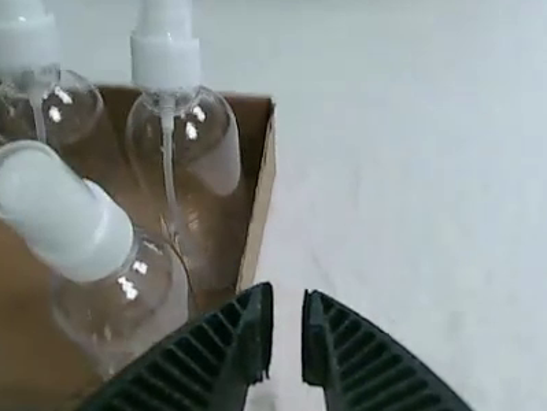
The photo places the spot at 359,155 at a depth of 372 millimetres.
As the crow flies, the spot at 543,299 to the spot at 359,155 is 134 millimetres.
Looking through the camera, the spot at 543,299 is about 300 millimetres away.
